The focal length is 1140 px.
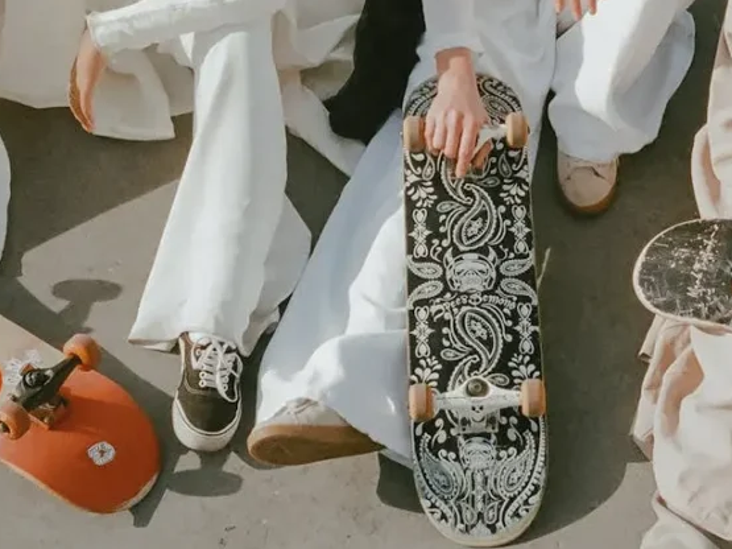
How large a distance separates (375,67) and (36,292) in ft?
2.82

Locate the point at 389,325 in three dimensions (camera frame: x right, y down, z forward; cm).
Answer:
(5, 10, 217)

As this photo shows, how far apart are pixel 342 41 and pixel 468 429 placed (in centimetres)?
97

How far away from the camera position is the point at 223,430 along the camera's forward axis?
218 centimetres

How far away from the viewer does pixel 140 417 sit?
2199 millimetres

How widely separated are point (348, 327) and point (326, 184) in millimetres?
447

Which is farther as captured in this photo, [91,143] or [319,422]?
[91,143]

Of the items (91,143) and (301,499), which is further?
(91,143)

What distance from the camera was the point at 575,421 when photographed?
2163 millimetres

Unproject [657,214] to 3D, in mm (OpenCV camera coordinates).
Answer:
(611, -126, 2374)

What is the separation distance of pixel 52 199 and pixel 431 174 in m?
0.88

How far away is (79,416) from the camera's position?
2.16 meters

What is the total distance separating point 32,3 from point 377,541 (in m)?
1.29

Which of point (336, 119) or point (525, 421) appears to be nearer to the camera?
point (525, 421)

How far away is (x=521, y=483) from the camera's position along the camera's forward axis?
2041 mm

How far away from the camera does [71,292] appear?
246 centimetres

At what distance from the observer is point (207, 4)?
2255 millimetres

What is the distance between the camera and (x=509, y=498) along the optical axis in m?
2.04

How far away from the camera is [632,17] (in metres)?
2.20

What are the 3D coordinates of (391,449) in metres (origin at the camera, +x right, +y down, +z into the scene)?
(0.05, 0.32, 2.07)

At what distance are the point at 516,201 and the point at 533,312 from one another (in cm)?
23
